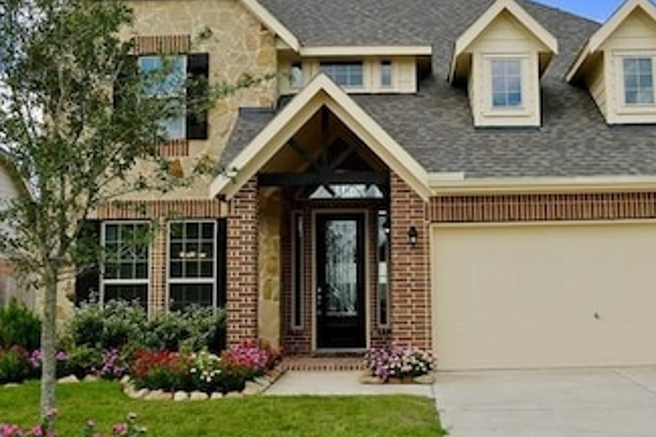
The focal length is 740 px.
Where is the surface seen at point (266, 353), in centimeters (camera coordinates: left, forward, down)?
(93, 1194, 210)

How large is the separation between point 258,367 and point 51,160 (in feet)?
18.5

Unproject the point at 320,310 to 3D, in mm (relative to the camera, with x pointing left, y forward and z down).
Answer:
(96, 14391, 1752)

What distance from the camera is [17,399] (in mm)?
10502

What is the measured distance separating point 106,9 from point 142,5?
29.7ft

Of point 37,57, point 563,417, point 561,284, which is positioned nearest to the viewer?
point 37,57

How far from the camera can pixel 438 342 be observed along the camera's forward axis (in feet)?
39.6

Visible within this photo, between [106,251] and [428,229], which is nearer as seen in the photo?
[106,251]

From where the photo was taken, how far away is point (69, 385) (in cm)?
1159

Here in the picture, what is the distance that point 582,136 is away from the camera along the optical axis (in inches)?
510

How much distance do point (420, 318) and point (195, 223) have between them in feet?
16.0

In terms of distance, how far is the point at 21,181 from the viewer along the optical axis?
21.6 feet

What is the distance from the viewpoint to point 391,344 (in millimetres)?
12135

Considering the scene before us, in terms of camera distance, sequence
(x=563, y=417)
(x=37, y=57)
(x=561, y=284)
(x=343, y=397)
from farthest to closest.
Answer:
(x=561, y=284) → (x=343, y=397) → (x=563, y=417) → (x=37, y=57)

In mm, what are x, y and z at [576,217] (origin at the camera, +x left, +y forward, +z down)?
(-4113, 11882, -12)

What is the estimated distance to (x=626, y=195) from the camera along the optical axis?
11.8m

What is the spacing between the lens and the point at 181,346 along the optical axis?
1239 cm

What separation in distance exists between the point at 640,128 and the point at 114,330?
9.98 m

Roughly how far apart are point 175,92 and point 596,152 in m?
8.08

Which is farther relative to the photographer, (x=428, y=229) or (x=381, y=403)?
(x=428, y=229)

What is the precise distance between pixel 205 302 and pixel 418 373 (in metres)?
4.68

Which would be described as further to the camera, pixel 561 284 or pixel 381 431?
pixel 561 284

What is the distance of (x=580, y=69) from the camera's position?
14.3m
